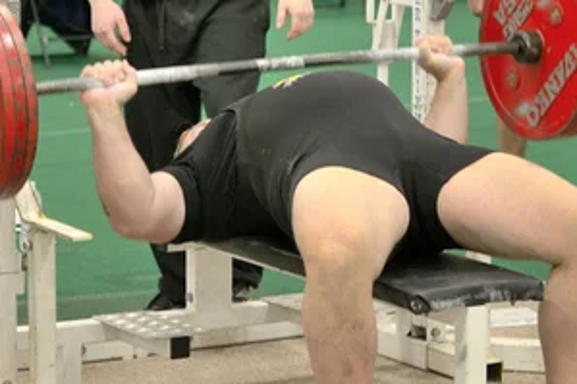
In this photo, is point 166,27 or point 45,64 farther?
point 45,64

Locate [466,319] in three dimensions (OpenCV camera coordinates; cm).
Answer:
(33, 23, 329)

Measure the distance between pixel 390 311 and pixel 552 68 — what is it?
2.94ft

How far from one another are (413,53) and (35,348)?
3.26ft

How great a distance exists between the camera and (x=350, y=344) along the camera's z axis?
320 centimetres

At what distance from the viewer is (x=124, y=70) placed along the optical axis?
3.34 metres

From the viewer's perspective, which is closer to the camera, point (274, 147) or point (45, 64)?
point (274, 147)

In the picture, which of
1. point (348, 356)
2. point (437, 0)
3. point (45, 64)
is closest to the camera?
point (348, 356)

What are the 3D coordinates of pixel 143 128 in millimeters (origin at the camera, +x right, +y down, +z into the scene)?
(-353, -155, 4375)

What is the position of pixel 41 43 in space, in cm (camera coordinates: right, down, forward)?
(-121, -72, 876)

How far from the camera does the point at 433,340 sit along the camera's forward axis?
4318mm

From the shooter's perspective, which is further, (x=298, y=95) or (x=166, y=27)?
(x=166, y=27)

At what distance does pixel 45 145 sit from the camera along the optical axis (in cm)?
702

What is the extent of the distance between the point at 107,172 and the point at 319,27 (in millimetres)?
7005

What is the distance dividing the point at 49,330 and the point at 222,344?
32.0 inches

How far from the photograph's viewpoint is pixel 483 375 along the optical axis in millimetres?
3322

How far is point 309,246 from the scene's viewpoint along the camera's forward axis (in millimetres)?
3213

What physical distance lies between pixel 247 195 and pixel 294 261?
0.21 meters

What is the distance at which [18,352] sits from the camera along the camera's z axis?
13.4 ft

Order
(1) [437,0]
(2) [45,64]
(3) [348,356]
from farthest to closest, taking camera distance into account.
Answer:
(2) [45,64] > (1) [437,0] > (3) [348,356]

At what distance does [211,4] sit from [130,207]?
3.19 feet

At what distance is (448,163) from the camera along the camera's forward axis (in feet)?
11.4

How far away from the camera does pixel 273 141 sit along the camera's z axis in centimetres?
354
